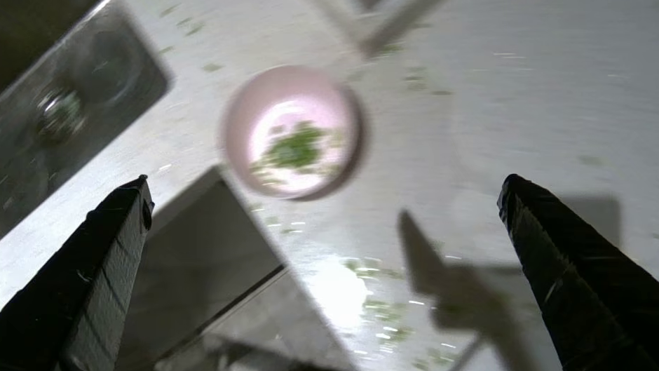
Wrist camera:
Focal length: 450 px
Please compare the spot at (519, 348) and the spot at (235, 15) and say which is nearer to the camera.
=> the spot at (519, 348)
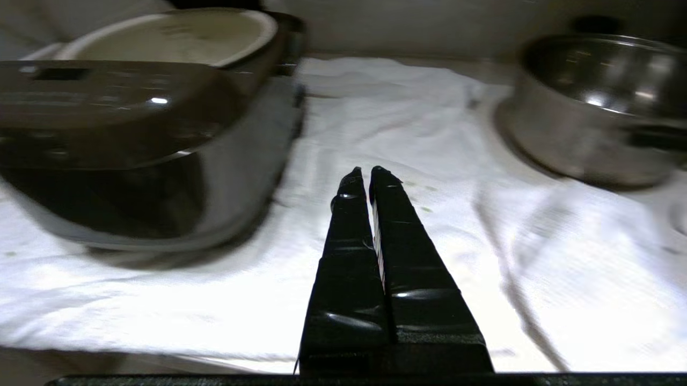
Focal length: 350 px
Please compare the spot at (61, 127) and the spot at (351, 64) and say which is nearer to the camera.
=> the spot at (61, 127)
